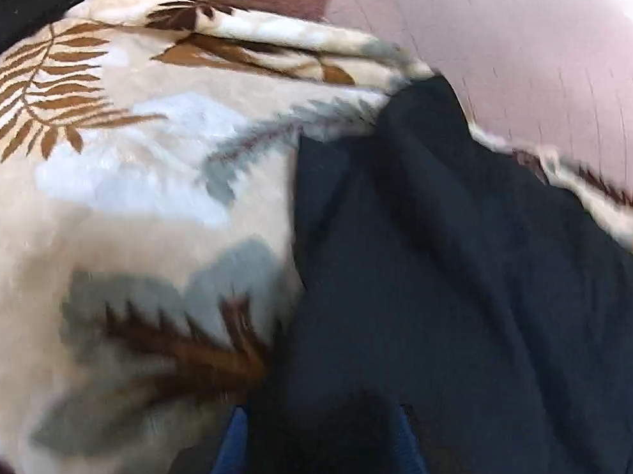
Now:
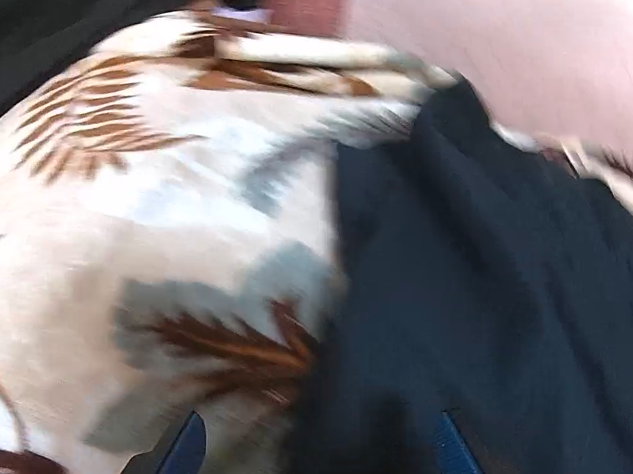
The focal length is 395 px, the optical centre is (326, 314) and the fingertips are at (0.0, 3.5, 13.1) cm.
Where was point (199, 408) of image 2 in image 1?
[143, 414]
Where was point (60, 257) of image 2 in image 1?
[11, 241]
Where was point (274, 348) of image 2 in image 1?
[223, 352]
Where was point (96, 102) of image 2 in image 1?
[60, 70]
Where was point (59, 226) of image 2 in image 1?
[11, 207]
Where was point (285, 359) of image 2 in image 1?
[233, 364]
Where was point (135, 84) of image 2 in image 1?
[103, 53]
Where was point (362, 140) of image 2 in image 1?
[330, 131]
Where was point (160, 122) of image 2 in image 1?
[123, 97]
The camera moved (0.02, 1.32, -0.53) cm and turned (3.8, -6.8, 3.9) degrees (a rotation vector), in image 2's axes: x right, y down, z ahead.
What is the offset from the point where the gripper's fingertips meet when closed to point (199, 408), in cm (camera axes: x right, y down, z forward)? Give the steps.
In image 1: (143, 414)
Lens distortion: too large to triangulate
Estimated depth ≈ 14.0 cm
Right of the camera ≈ -4.8 cm
Down from the camera ≈ 3.5 cm
Offset = (right, down, depth) - fingertips = (-4.8, 3.5, 14.0) - (0.0, 3.5, 13.1) = (-4.8, 0.0, 0.9) cm
Between the fingers? maybe
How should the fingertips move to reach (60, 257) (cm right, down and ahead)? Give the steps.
In image 1: (11, 241)
Lens distortion: large, but it has little effect on this depth
Without the rotation = (11, 241) rotated by (-3.8, 6.8, -3.9) degrees = (80, 291)
Disparity in y = 291 - 257 = 34 px
Pixels from centre = 291 - 314 = -23 px
Depth = (focal length · move down - pixels from centre · move ahead) / disparity = (395 · 1.32 - (-23) · (-0.53)) / 34 = (521.4 - 12.19) / 34 = 509.21 / 34 = 15.0 cm
Right of the camera ≈ -12.3 cm
Down from the camera ≈ -2.6 cm
Offset = (right, down, depth) - fingertips = (-12.3, -2.6, 15.0) - (0.0, 3.5, 13.1) = (-12.3, -6.1, 1.9) cm
Between the fingers? no
